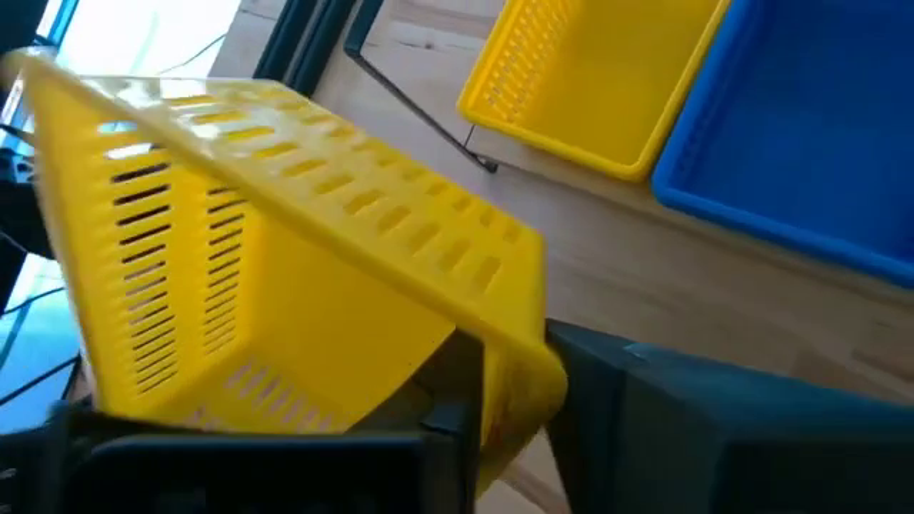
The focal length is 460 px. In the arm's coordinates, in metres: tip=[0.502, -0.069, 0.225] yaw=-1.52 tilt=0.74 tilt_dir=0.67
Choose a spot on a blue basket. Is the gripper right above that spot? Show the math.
Blue basket: at (786, 163)
Going straight down, the gripper lands at: (641, 353)
Gap right in the image ≈ 0.093 m
Gap up in the image ≈ 0.111 m
Image right, in the arm's axes = (cos(yaw), sin(yaw)) = (cos(-1.52), sin(-1.52)) = (0.051, -0.999)
Image up, in the arm's axes = (-sin(yaw), cos(yaw)) = (0.999, 0.051)
Move = gap right × image right + gap up × image up = 0.093 × (0.051, -0.999) + 0.111 × (0.999, 0.051) = (0.116, -0.087) m
Target = tip + move = (0.502, -0.069) + (0.116, -0.087) = (0.618, -0.156) m
Distance to move = √(0.116² + (-0.087)²) = 0.145 m
Lined up (within 0.02 m)? 0.145 ≥ 0.02, so no
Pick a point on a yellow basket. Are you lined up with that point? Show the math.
Yellow basket: at (589, 63)
Going straight down, the gripper lands at: (641, 353)
Gap right in the image ≈ -0.019 m
Gap up in the image ≈ 0.214 m
Image right, in the arm's axes = (cos(yaw), sin(yaw)) = (cos(-1.52), sin(-1.52)) = (0.051, -0.999)
Image up, in the arm's axes = (-sin(yaw), cos(yaw)) = (0.999, 0.051)
Move = gap right × image right + gap up × image up = -0.019 × (0.051, -0.999) + 0.214 × (0.999, 0.051) = (0.213, 0.030) m
Target = tip + move = (0.502, -0.069) + (0.213, 0.030) = (0.715, -0.039) m
Distance to move = √(0.213² + 0.030²) = 0.215 m
Lined up (within 0.02 m)? 0.215 ≥ 0.02, so no
